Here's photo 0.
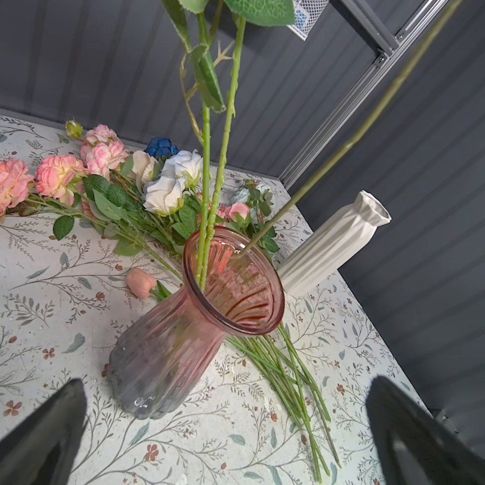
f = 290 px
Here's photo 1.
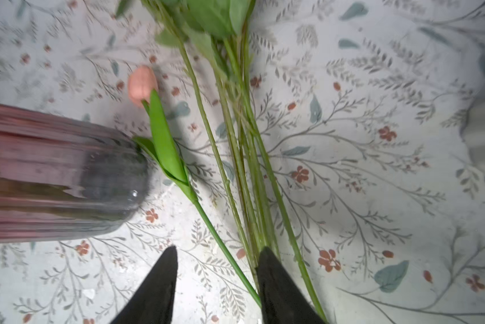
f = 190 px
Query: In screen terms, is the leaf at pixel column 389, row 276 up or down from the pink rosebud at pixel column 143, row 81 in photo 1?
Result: down
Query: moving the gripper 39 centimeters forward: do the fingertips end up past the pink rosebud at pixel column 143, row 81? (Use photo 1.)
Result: yes
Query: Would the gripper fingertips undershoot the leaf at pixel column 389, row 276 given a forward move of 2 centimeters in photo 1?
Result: yes
